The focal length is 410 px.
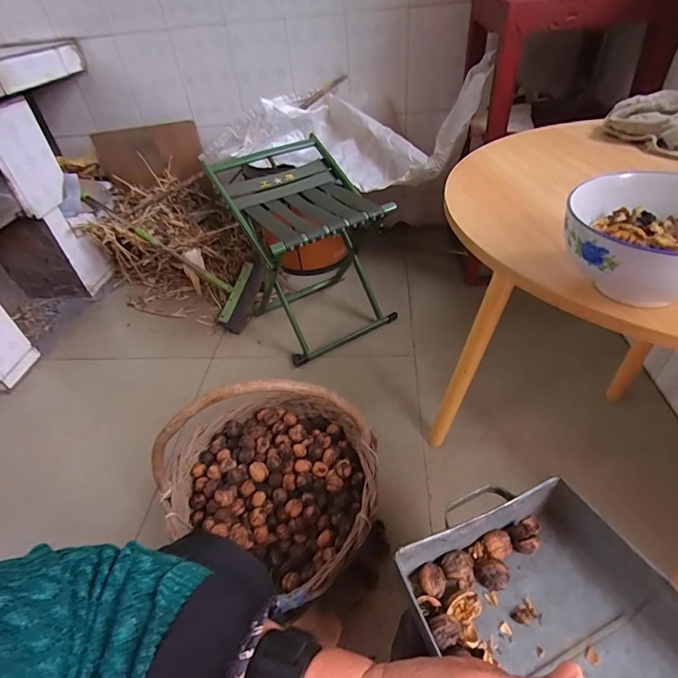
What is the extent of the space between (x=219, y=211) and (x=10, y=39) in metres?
0.924

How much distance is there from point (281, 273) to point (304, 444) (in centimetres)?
90.6

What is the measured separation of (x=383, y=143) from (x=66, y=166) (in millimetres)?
1324

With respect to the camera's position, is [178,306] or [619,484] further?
[178,306]

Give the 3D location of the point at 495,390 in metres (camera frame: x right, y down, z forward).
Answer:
(0.392, 0.128, 1.035)

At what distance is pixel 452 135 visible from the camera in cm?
117.9

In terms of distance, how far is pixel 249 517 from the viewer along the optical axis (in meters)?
0.770

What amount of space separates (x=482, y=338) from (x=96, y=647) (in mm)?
638

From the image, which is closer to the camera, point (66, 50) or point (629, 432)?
point (629, 432)

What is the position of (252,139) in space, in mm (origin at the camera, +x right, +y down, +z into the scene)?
(-281, -645, 1339)

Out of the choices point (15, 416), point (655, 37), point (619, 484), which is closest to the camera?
point (619, 484)

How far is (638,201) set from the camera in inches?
14.23

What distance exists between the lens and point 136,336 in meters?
1.426

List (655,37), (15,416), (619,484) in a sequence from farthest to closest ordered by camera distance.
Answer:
(15,416) > (655,37) > (619,484)

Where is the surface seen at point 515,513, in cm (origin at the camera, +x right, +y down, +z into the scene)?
(22.6, 22.2, 52.7)

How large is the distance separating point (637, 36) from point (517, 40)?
50.0cm

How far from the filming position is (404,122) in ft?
5.062

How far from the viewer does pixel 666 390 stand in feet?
3.336

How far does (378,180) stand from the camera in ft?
4.398

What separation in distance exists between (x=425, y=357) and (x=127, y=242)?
1.181m

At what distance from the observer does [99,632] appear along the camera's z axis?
0.258m

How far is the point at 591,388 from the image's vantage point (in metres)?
1.018

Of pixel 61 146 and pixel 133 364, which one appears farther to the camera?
pixel 61 146
